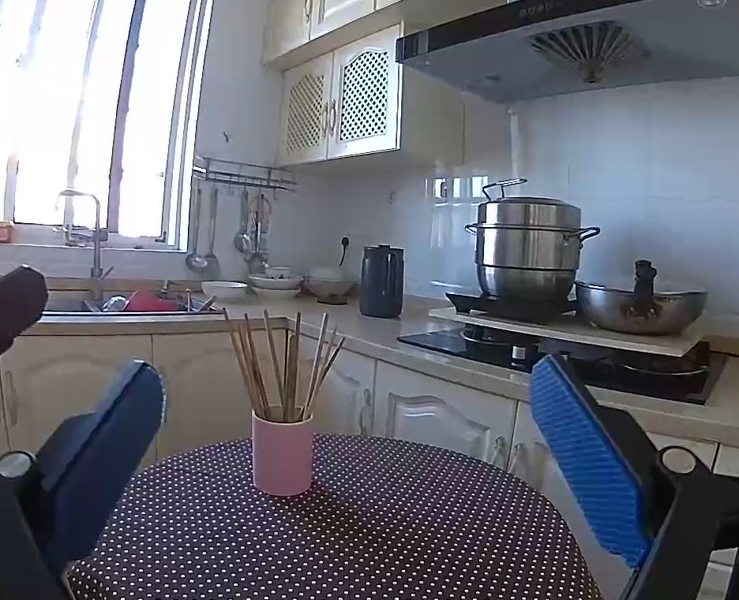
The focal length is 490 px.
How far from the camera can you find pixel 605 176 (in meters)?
1.266

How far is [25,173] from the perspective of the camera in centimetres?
141.4

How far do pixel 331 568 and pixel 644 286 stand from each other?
669 mm

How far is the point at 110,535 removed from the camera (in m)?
0.448

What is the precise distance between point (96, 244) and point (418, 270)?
3.877ft

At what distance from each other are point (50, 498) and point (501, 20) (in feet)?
3.717

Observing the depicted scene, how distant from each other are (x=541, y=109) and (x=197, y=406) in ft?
4.534

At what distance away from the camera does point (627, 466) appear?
0.260 feet

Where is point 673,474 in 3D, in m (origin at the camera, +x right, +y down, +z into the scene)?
(0.056, 0.034, 0.073)

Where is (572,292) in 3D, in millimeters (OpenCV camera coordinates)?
(556, -8, 1263)

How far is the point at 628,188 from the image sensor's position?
121.3 centimetres

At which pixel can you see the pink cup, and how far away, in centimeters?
(283, 453), 59.3 centimeters

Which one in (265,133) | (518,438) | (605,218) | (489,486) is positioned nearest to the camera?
(489,486)

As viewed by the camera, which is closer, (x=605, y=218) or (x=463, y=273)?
(x=605, y=218)

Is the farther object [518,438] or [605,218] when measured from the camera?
[605,218]

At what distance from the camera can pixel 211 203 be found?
1838 millimetres

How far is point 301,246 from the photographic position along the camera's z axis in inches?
83.93

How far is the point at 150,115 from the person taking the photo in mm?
1711
